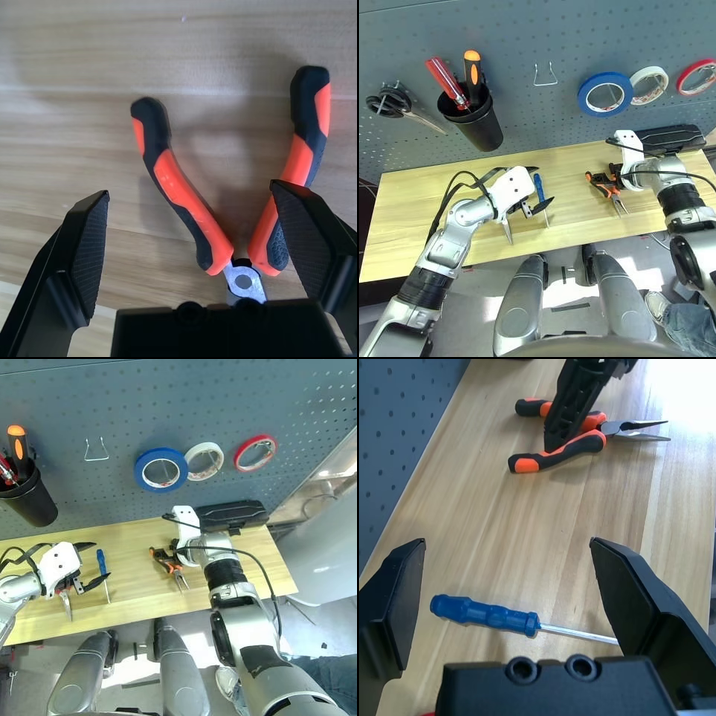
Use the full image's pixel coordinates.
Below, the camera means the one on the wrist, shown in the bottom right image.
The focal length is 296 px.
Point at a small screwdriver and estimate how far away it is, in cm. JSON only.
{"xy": [485, 613], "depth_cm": 23.6}
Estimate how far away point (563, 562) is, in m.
0.26
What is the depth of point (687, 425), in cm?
29.7
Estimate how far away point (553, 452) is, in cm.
28.6
